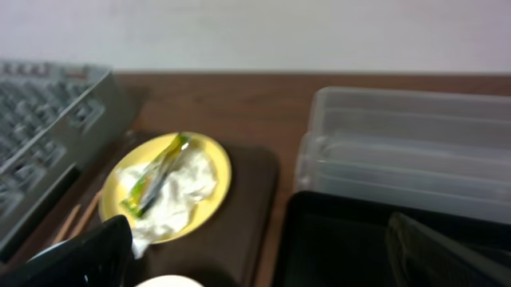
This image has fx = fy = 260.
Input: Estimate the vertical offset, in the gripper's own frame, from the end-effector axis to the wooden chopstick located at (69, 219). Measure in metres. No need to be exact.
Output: 0.18 m down
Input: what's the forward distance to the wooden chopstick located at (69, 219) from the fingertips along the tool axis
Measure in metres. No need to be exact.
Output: 0.21 m
